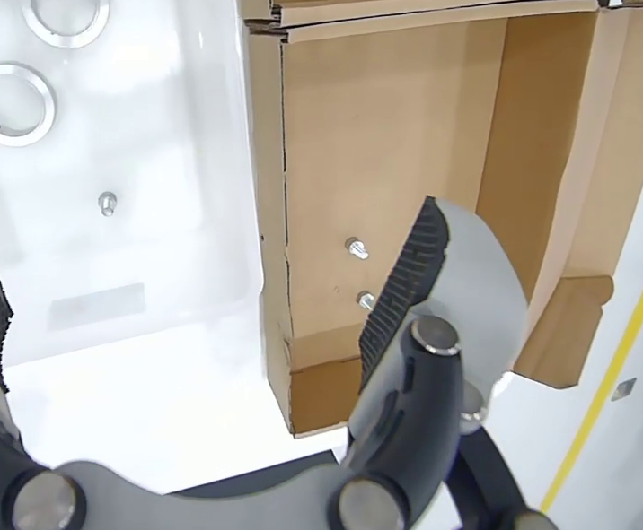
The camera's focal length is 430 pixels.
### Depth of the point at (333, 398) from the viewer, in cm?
Approx. 41.4cm

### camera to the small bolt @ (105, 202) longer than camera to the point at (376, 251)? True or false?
False

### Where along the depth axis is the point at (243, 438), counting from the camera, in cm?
Approx. 46.9cm

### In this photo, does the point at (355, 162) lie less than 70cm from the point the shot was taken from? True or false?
True

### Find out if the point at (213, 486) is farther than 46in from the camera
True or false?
False

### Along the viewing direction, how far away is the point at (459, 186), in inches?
Approx. 15.8in

